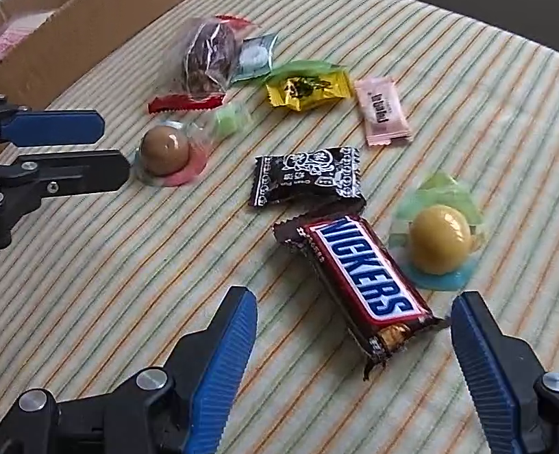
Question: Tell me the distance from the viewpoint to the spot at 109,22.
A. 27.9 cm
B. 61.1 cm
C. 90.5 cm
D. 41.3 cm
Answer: A

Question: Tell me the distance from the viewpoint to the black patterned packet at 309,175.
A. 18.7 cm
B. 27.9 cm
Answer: A

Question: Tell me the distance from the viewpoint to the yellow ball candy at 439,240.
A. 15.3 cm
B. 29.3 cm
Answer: A

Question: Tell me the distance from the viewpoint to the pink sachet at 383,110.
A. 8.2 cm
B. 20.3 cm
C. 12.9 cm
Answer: B

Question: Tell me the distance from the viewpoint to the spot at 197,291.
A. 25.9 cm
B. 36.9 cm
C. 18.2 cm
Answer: C

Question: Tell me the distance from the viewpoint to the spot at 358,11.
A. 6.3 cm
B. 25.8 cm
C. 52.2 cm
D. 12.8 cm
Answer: B

